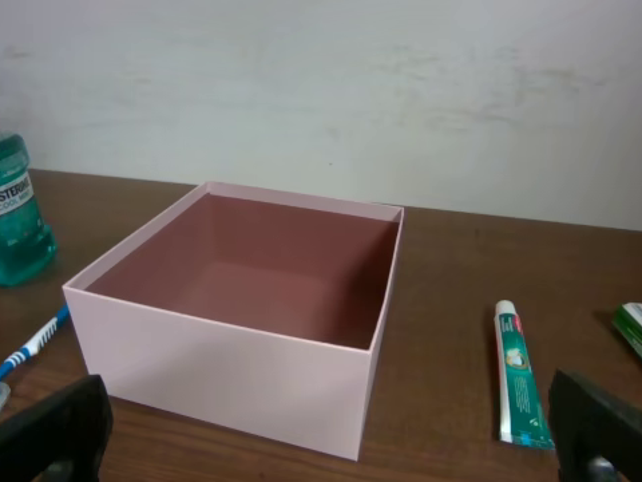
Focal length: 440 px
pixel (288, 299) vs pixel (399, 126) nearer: Pixel (288, 299)
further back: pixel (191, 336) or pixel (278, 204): Pixel (278, 204)
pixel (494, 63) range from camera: 52 centimetres
